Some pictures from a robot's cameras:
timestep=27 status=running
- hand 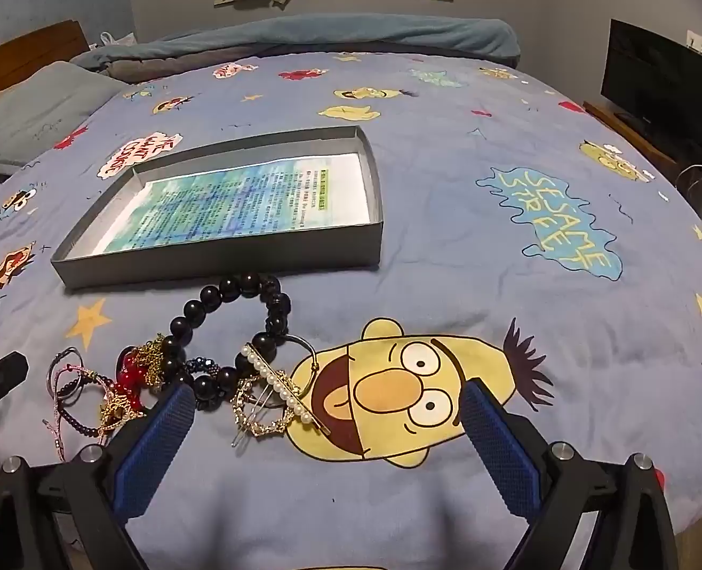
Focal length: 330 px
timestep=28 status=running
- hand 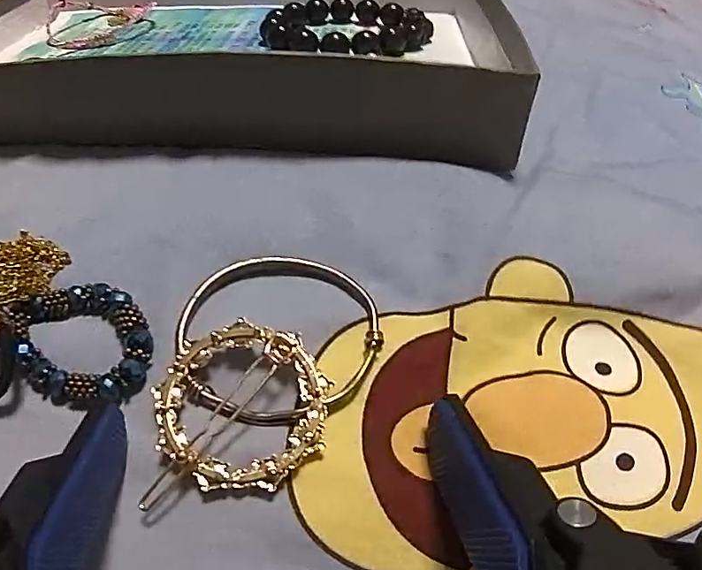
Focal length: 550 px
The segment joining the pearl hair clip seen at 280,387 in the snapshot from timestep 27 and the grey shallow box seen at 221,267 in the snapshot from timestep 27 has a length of 10.1 centimeters.
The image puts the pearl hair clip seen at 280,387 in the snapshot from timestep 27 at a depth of 16.6 centimeters.
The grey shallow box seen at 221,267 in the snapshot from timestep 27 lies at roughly 21.8 centimeters from the camera.
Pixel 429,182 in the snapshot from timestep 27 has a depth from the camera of 30.8 centimeters.
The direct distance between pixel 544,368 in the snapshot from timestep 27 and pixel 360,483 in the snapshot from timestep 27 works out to 13.1 centimeters.
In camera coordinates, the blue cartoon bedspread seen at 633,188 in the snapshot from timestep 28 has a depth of 17.8 centimeters.
